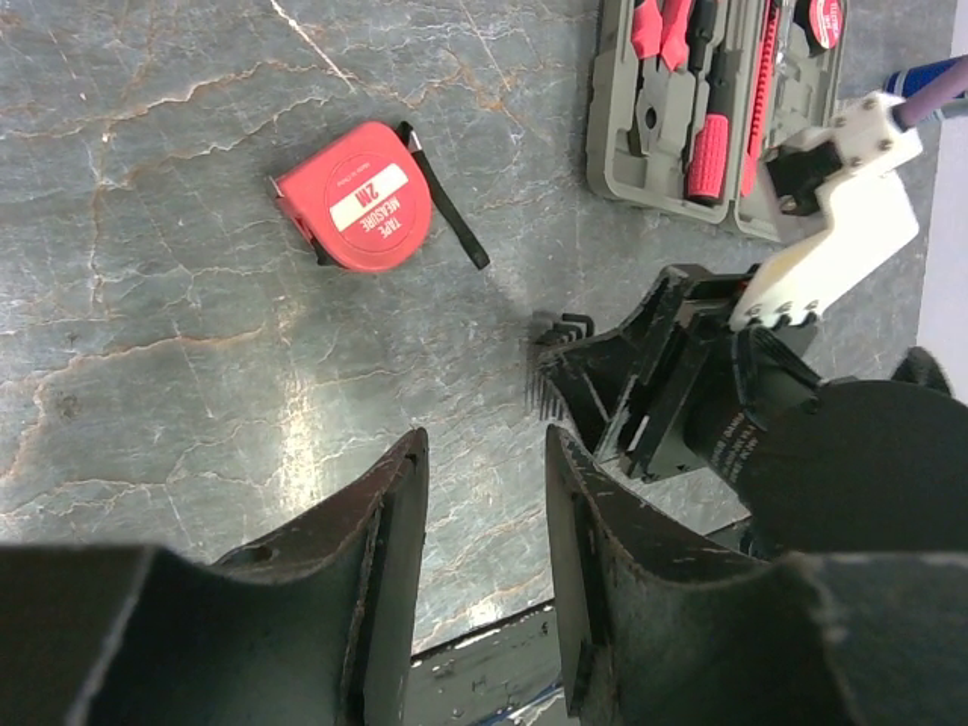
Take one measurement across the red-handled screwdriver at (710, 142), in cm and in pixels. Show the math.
True span ≈ 9.8 cm
Opposite edges: (701, 203), (724, 53)
Span in the image = √((724 - 701)² + (203 - 53)²) = 152 px
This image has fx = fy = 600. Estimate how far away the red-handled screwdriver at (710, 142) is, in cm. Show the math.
Distance = focal length × true span / span in the image = 600 × 9.8 / 152 = 38.7 cm
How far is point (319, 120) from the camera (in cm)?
25.9
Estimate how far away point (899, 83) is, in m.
0.553
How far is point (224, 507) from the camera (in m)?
0.256
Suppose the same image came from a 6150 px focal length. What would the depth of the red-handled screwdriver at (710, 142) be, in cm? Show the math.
Distance = focal length × true span / span in the image = 6150 × 9.8 / 152 = 396.5 cm
